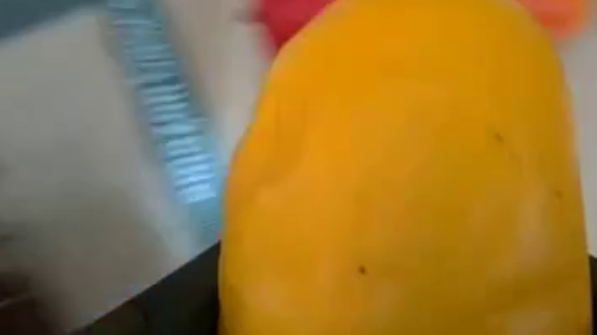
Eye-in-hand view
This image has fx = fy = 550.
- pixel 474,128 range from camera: 6.8 cm.
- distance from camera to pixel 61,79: 23.2 cm.
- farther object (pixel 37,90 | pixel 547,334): Pixel 37,90.
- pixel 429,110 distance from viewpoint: 6.8 cm.
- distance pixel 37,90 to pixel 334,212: 20.4 cm.
